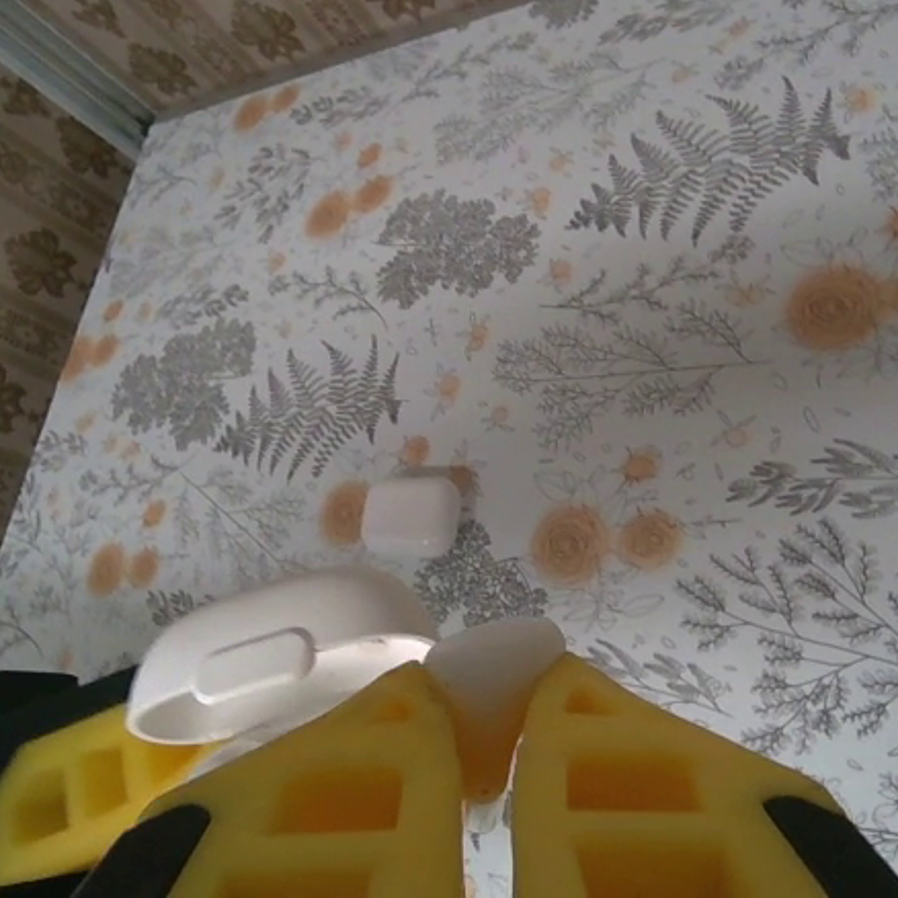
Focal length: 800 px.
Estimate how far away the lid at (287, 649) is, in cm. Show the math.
Physical size ≈ 4.3 cm
Endpoints: (127, 722), (411, 593)
Size in the image = √((411 - 127)² + (722 - 593)²) = 312 px
Depth = focal length · physical size / size in the image = 800 · 4.3 / 312 = 11.0 cm
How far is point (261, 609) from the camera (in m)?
0.107
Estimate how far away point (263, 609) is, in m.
0.107
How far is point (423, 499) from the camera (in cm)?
43.6
